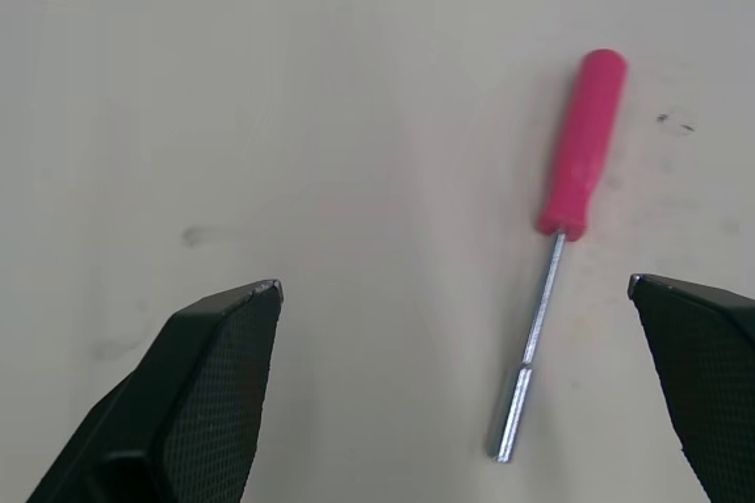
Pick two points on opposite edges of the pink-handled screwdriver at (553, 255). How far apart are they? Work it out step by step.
Real span ≈ 17.3 cm
Edge pixels: (498, 462), (609, 51)
Apparent span = √((609 - 498)² + (462 - 51)²) = 426 px
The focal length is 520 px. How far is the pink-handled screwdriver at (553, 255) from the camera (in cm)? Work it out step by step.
Depth = focal length · real span / apparent span = 520 · 17.3 / 426 = 21.1 cm
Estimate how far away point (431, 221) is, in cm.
21.3
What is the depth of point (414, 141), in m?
0.228
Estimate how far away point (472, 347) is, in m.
0.194
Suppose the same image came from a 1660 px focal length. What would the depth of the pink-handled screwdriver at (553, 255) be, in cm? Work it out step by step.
Depth = focal length · real span / apparent span = 1660 · 17.3 / 426 = 67.4 cm
